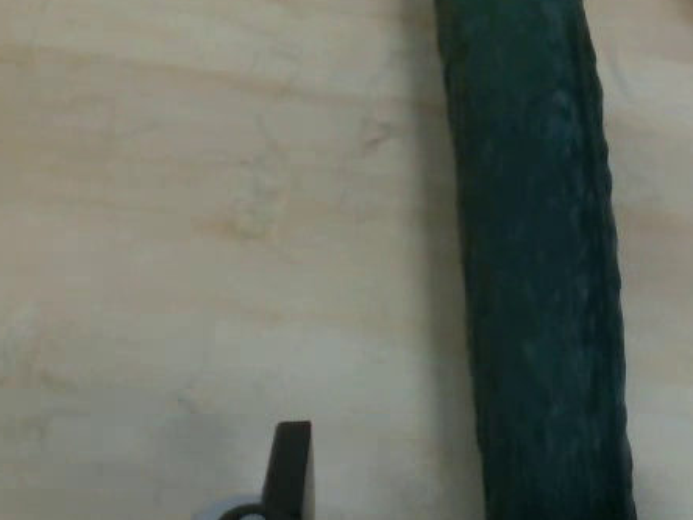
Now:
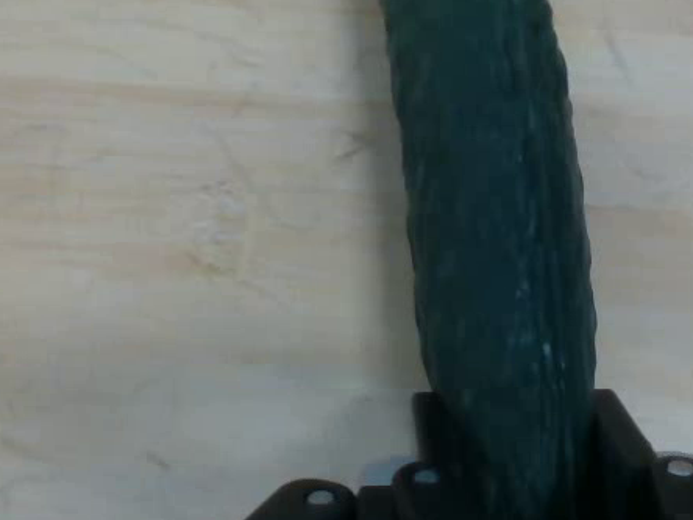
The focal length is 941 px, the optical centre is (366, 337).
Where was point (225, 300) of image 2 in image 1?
[256, 264]
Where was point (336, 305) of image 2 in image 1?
[356, 275]
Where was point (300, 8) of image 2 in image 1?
[337, 10]
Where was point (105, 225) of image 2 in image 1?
[149, 189]
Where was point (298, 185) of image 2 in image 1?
[328, 166]
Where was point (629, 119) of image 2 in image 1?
[626, 130]
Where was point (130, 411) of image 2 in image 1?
[164, 357]
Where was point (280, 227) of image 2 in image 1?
[309, 202]
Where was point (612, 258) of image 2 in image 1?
hidden
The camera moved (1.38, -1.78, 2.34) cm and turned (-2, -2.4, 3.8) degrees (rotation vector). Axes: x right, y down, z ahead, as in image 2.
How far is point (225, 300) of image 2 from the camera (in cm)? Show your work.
Same point in image 1: (256, 264)
Lens distortion: small
Without the rotation = (256, 264) rotated by (2, 2.4, -3.8) degrees = (290, 237)
Disparity in x = 290 - 225 = 65 px
Pixels from centre = 290 - 366 = -76 px
Depth = (focal length * move right - pixels from centre * move ahead) / disparity = (941 * 1.38 - (-76) * 2.34) / 65 = (1298.58 - (-177.84)) / 65 = 1476.42 / 65 = 22.7 cm
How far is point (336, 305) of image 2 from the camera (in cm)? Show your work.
Same point in image 1: (356, 275)
Lens distortion: small
Without the rotation = (356, 275) rotated by (2, 2.4, -3.8) degrees = (390, 241)
Disparity in y = 241 - 305 = -64 px
Pixels from centre = 241 - 337 = -96 px
Depth = (focal length * move down - pixels from centre * move ahead) / disparity = (941 * (-1.78) - (-96) * 2.34) / (-64) = (-1674.98 - (-224.64)) / (-64) = -1450.34 / (-64) = 22.7 cm
